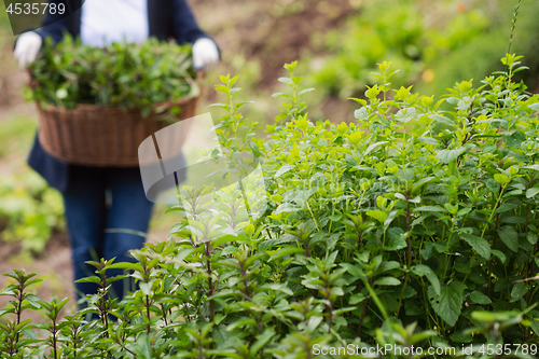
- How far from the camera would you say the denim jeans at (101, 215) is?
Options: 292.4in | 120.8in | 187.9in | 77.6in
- 77.6in
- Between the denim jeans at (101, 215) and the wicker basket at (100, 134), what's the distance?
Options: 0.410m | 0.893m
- 0.410m
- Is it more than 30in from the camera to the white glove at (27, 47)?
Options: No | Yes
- Yes
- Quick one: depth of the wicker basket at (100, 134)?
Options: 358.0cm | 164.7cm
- 164.7cm
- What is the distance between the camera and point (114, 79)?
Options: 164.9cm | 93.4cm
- 164.9cm
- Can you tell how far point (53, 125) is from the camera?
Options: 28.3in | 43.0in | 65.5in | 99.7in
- 65.5in
